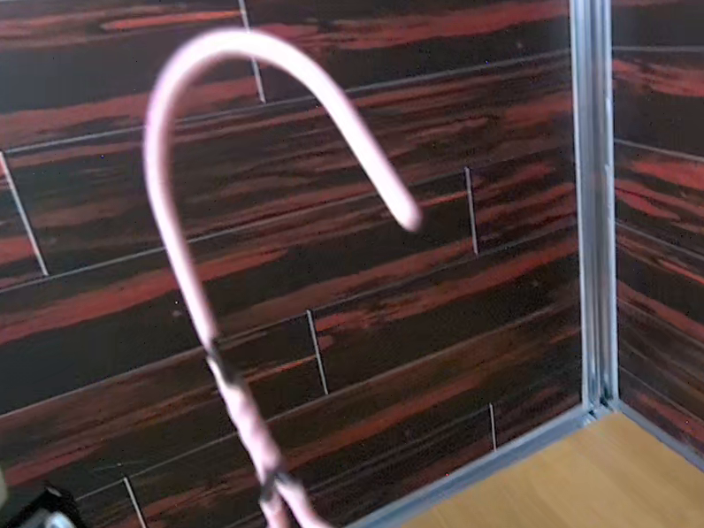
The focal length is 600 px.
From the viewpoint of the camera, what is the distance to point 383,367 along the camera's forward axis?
784 millimetres

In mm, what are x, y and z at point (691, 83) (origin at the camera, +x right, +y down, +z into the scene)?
(380, -188, 602)

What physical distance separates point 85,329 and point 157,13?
298 millimetres

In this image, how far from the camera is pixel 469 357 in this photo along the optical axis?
823 mm

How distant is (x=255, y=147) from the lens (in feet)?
2.165

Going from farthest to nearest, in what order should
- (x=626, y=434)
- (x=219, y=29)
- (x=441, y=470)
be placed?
(x=441, y=470)
(x=626, y=434)
(x=219, y=29)

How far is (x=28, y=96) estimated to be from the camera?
594mm

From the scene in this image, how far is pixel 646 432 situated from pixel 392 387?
14.71 inches

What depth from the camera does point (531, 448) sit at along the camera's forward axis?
0.862 meters

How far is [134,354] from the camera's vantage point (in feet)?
2.246

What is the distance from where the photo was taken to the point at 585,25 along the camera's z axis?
0.711m

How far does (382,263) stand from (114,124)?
1.025 feet

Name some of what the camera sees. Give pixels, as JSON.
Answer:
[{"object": "pink wire hanger", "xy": [254, 434]}]

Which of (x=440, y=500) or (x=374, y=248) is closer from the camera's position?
(x=374, y=248)

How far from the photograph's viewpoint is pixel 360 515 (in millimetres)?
838

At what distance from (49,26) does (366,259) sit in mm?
370

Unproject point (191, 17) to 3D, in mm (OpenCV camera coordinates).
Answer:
(-144, -220, 609)

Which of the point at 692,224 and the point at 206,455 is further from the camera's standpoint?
the point at 206,455
